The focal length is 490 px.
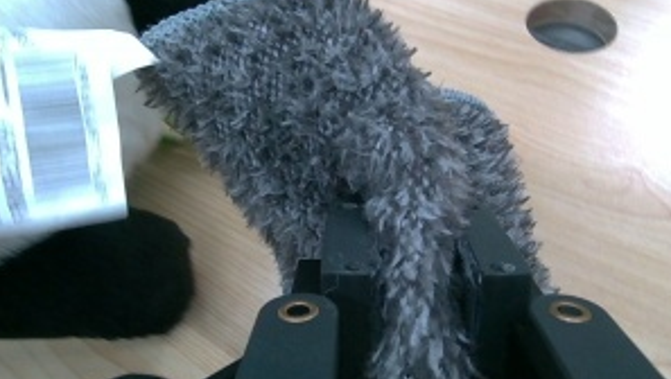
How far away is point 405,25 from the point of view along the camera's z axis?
288mm

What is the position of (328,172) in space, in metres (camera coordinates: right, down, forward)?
(-0.001, -0.003, 0.104)

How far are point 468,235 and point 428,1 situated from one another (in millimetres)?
249

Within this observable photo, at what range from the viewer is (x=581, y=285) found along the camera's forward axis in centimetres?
18.7

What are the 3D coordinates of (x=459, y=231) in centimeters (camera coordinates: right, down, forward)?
(2.2, 0.8, 8.7)

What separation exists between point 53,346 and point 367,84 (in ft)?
0.581

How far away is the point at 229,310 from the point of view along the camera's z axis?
7.87 inches

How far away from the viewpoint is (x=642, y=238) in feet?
0.640

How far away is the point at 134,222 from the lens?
0.596 feet

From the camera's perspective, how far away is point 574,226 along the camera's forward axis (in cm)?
20.2

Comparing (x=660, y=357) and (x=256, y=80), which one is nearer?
(x=256, y=80)

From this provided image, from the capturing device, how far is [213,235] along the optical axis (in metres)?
0.221

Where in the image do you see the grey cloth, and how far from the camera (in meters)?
(326, 93), 0.104 meters

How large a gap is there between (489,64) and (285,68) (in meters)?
0.185

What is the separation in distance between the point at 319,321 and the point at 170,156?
0.203 meters

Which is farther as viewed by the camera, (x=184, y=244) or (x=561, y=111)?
(x=561, y=111)

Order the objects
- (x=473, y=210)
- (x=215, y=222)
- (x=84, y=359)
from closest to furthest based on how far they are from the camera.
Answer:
(x=473, y=210), (x=84, y=359), (x=215, y=222)

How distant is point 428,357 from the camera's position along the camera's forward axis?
0.247ft
